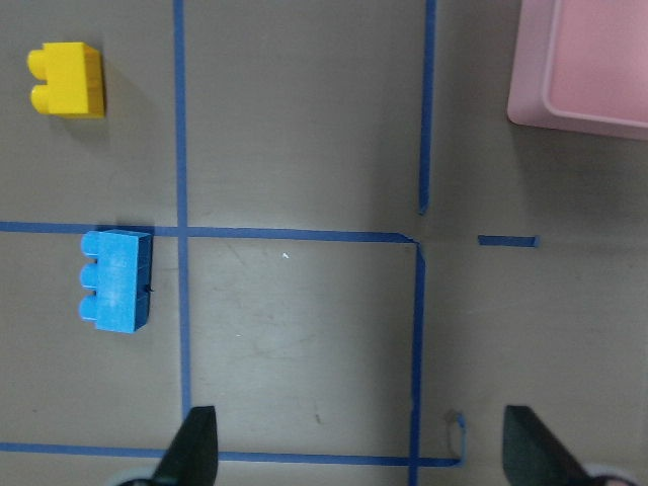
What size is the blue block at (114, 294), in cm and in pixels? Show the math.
True size: about 9.8 cm
Edge pixels: (113, 331), (117, 230)
Apparent size = sqrt((117 - 113)^2 + (331 - 230)^2) = 101 px
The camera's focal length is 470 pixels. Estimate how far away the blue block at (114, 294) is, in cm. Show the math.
Depth = focal length * true size / apparent size = 470 * 9.8 / 101 = 45.6 cm
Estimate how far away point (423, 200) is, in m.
0.467
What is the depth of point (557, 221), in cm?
46.9
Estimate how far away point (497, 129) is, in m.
0.458
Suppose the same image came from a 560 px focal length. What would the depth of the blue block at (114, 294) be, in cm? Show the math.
Depth = focal length * true size / apparent size = 560 * 9.8 / 101 = 54.3 cm
